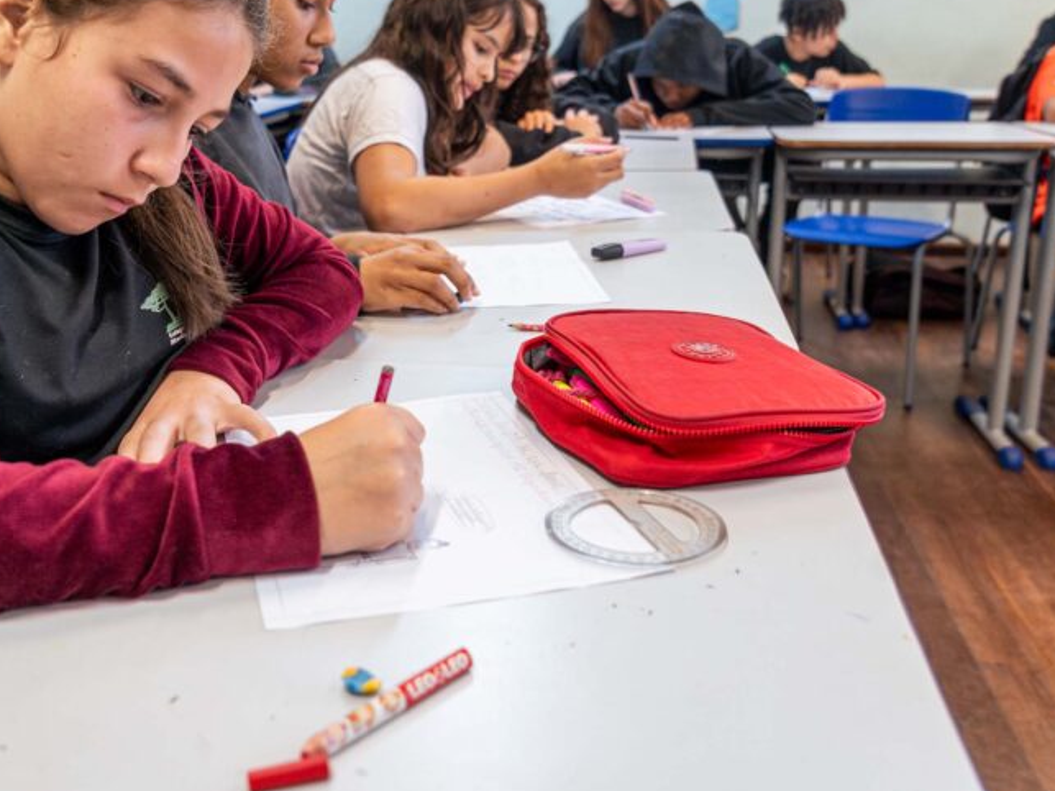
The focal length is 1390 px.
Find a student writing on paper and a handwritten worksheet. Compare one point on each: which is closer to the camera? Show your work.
Student writing on paper: pixel (294, 27), depth ≈ 133.4 cm
Handwritten worksheet: pixel (456, 524), depth ≈ 77.2 cm
Comparison: 77.2 < 133.4
Closer: handwritten worksheet
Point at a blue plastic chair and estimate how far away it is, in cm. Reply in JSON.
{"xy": [876, 225], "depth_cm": 296.3}
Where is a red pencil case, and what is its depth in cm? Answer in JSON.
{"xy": [686, 397], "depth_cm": 83.0}
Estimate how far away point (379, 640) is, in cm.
66.4
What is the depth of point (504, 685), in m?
0.64
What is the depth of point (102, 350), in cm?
94.0
